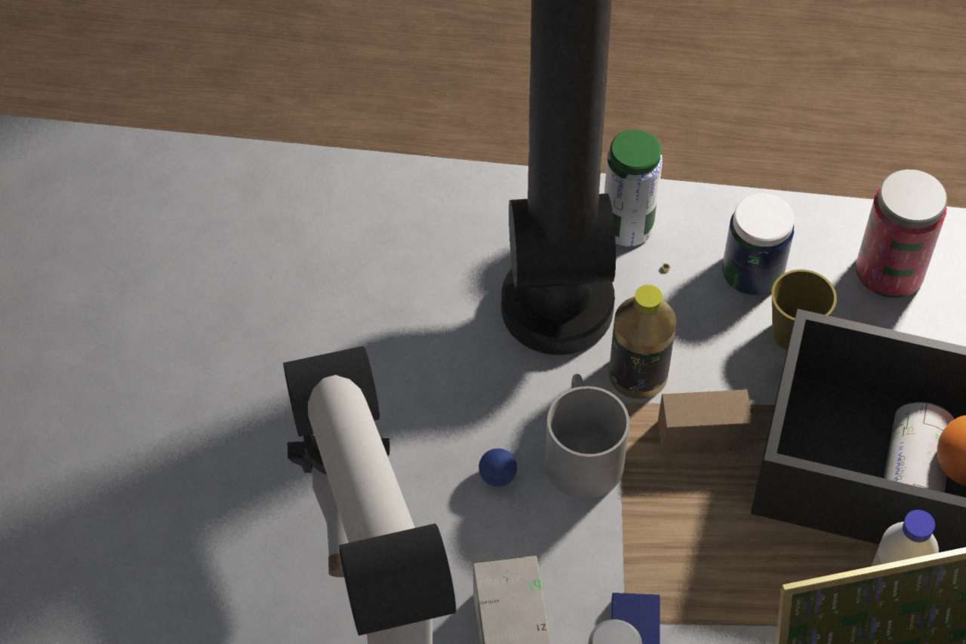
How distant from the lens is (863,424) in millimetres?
2119

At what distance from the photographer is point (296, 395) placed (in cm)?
170.9

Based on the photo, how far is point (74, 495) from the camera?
2070 mm

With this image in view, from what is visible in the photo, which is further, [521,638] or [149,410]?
[149,410]

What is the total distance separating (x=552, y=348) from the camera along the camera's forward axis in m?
2.16

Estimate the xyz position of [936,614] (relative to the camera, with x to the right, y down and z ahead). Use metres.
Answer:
(0.455, 0.294, 1.870)

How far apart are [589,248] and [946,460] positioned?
44.6cm

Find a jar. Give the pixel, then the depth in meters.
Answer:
(758, 243), 2.137 meters

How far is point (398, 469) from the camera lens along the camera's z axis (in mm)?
2089

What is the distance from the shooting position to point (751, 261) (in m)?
2.16

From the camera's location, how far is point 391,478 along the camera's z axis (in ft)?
5.10

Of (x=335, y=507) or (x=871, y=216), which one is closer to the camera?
(x=335, y=507)

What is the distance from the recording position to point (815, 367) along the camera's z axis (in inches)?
83.80

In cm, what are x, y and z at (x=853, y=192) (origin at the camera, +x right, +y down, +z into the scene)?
(65.7, -22.9, 329.4)

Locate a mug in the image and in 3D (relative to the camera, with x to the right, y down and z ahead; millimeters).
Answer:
(586, 433), at (117, 126, 2111)

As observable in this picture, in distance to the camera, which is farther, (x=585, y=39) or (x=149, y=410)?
(x=149, y=410)

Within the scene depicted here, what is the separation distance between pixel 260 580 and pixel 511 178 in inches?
24.35

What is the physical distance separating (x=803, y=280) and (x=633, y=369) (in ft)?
0.77

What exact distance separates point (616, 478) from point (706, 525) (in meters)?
0.11
